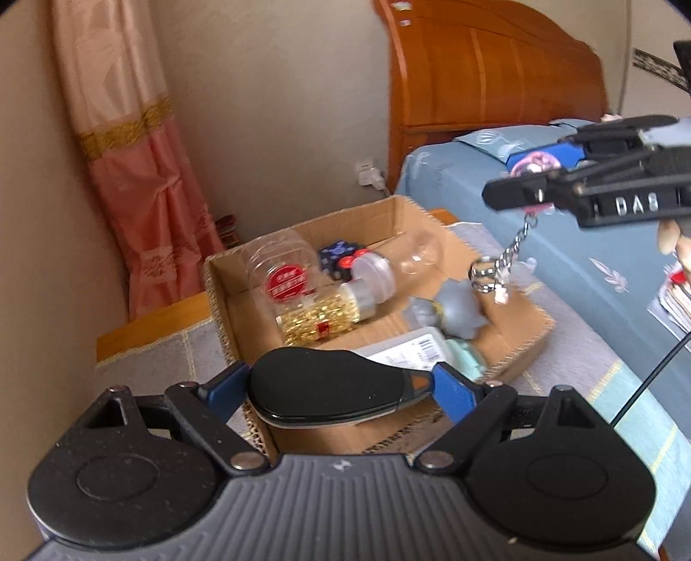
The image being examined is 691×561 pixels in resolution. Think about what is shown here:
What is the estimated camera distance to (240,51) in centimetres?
71.7

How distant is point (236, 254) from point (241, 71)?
2.528ft

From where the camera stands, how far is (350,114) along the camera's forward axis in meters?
1.007

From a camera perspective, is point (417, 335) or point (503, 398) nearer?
point (503, 398)

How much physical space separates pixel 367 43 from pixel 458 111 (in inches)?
15.50

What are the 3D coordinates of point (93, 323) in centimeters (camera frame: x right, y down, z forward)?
(-43.2, 5.7, 43.7)

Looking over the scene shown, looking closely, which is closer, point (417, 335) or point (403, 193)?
point (417, 335)

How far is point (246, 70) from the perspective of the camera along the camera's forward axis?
0.765m

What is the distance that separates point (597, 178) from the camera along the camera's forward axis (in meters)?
0.096

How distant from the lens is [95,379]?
0.936 ft

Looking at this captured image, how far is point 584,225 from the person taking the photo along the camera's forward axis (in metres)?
0.105

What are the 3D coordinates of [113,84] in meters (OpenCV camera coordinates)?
(-0.420, -0.379, 0.386)

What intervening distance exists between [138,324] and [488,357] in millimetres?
400

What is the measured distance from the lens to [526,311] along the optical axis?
0.842 ft

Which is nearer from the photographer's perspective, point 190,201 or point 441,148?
point 190,201

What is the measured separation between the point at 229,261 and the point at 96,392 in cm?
22.3

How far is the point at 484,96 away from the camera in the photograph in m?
0.956

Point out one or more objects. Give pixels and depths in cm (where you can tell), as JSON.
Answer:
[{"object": "flat black oval case", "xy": [333, 391], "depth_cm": 13.3}, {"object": "wooden headboard", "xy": [484, 82], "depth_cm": 92.7}, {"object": "blue sheet", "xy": [575, 255], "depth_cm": 58.3}, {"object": "open cardboard box", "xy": [218, 276]}, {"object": "pink curtain", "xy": [143, 173], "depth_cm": 55.0}, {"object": "grey checked cloth", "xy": [169, 358], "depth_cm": 31.0}]
